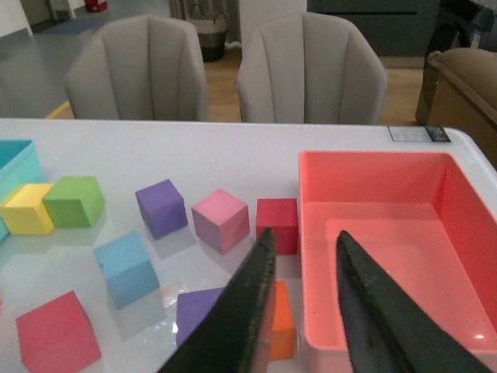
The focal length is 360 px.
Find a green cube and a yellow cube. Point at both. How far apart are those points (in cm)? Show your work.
Green cube: at (74, 201), depth ≈ 56.3 cm
Yellow cube: at (23, 211), depth ≈ 55.3 cm
Gap across the image ≈ 7.6 cm
Depth gap = 56.3 − 55.3 = 1.0 cm
Distance = √(gap across the image² + depth gap²) = √(7.6² + 1.0²) = 7.7 cm
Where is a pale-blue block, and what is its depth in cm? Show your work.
Location: (123, 258)
Edges: (115, 240), (139, 298)
Span in the image = √((139 − 115)² + (298 − 240)²) = 63 px
Real span ≈ 8.3 cm
Distance = focal length × real span ÷ span in the image = 360 × 8.3 ÷ 63 = 47.4 cm
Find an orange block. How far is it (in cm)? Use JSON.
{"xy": [284, 328], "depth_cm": 38.3}
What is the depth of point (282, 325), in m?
0.384
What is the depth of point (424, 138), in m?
0.846
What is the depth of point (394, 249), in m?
0.550
